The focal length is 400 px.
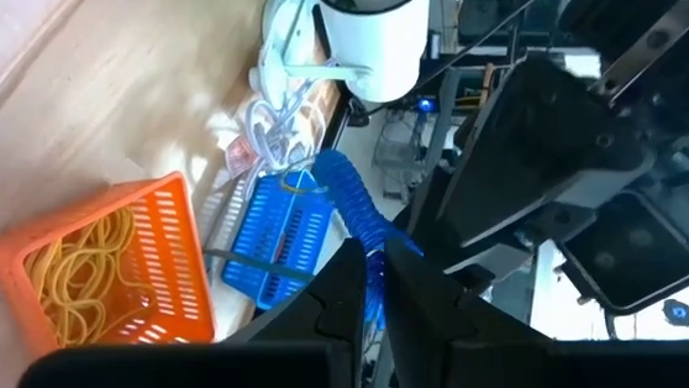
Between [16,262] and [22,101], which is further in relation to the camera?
[22,101]

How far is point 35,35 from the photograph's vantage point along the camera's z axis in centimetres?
22.6

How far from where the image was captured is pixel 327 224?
1.704 feet

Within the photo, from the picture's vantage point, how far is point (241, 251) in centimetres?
42.4

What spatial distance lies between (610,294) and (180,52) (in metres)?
0.34

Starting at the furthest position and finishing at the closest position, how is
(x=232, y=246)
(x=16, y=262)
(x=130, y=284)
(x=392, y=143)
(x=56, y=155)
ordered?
1. (x=392, y=143)
2. (x=232, y=246)
3. (x=130, y=284)
4. (x=56, y=155)
5. (x=16, y=262)

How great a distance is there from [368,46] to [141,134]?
0.21 metres

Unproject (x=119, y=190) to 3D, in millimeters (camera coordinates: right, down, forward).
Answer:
(-149, -2, 263)

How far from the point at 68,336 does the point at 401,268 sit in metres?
0.28

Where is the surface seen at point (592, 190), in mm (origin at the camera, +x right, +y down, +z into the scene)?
(91, -1, 148)

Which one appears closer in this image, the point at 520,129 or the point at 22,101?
the point at 520,129

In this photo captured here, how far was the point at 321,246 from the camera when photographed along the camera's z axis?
51.1 cm

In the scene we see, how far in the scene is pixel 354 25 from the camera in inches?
13.90

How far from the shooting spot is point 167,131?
326 mm

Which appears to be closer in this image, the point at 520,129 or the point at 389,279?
the point at 389,279

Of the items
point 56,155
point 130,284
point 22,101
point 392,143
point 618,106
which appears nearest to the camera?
point 618,106

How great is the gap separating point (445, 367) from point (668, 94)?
5.57 inches

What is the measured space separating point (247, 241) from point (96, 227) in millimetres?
172

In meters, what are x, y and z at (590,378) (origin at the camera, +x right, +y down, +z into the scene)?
(0.021, 0.016, 0.035)

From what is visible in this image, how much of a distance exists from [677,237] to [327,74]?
340 mm

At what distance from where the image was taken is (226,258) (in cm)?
42.8

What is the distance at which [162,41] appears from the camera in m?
0.31

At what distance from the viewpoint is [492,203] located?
14.0 cm
